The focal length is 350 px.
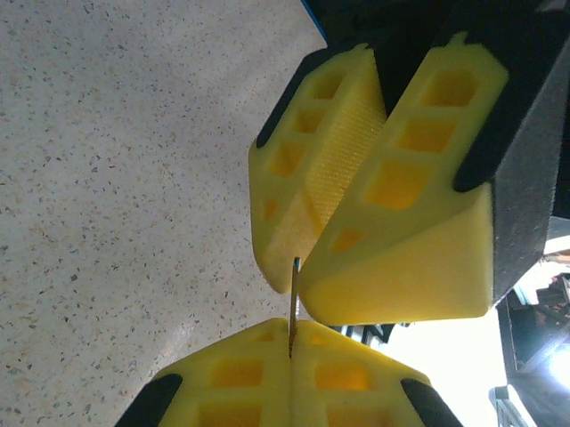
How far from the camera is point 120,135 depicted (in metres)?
0.25

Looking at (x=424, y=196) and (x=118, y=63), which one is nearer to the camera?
(x=424, y=196)

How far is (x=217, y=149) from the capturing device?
0.32 meters

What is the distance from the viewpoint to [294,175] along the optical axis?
0.08m

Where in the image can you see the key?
(293, 303)

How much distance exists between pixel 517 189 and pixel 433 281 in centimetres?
2.3

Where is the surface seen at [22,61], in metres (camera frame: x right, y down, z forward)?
(-0.161, -0.093, 0.211)

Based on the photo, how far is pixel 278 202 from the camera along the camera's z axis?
81 millimetres

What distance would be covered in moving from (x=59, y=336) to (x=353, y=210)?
0.19 m

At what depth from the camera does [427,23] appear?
9.4 centimetres

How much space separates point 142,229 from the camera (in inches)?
9.35

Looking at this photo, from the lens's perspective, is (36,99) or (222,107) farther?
(222,107)

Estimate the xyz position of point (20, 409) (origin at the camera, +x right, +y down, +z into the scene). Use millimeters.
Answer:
(-126, 94, 164)

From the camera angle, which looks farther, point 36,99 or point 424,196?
point 36,99

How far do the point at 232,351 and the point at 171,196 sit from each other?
0.687 ft

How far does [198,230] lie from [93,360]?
112mm

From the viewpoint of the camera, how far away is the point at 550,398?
2.35 metres

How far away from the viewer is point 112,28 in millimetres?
268
